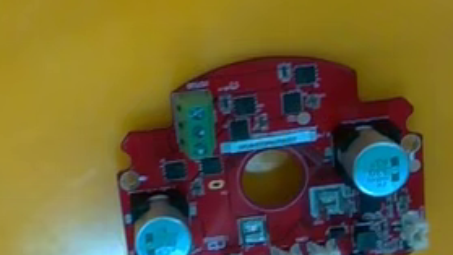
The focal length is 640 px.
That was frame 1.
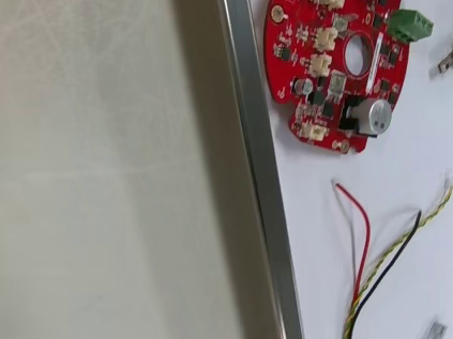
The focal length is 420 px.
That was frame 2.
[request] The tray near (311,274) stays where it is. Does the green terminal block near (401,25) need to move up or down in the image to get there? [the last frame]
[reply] Down
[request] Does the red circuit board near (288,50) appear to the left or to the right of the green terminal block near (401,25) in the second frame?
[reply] Left
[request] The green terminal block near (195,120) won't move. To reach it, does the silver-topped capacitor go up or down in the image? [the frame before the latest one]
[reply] Up
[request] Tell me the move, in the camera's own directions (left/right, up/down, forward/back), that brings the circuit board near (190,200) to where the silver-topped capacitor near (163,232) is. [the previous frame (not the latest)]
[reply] Left 0.9 centimeters, down 0.5 centimeters, back 1.5 centimeters
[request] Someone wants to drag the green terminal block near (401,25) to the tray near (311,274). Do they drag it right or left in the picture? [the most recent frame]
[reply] Left
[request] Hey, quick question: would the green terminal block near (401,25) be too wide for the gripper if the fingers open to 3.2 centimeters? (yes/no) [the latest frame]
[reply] No
